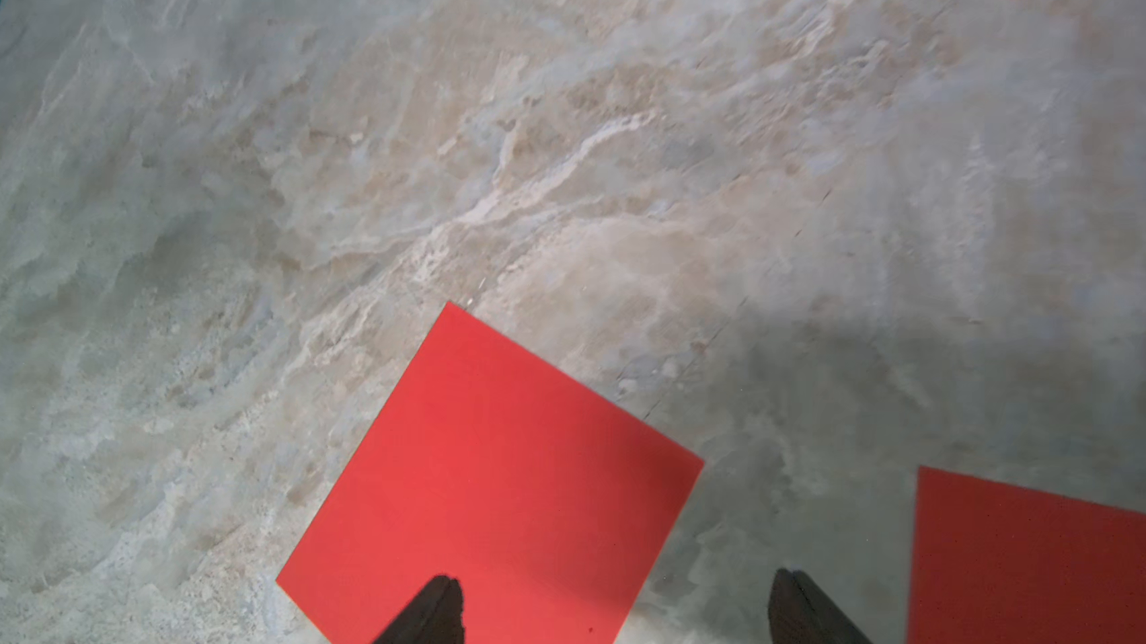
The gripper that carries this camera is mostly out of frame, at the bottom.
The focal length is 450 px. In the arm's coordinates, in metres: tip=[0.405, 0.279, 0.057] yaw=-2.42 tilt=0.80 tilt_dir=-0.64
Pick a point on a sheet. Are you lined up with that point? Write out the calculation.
Sheet: at (497, 495)
Where the gripper would land if it went straight down: (647, 573)
Error right in the image ~ -0.054 m
Error up in the image ~ 0.022 m
Image right, in the arm's axes = (cos(yaw), sin(yaw)) = (cos(-2.42), sin(-2.42)) = (-0.751, -0.661)
Image up, in the arm's axes = (-sin(yaw), cos(yaw)) = (0.661, -0.751)
Move = error right * image right + error up * image up = -0.054 * (-0.751, -0.661) + 0.022 * (0.661, -0.751) = (0.055, 0.019) m
New position = tip + move = (0.405, 0.279) + (0.055, 0.019) = (0.460, 0.298) m
Length of the move = sqrt(0.055**2 + 0.019**2) = 0.058 m
Lined up (within 0.02 m)? 0.058 >= 0.02, so no
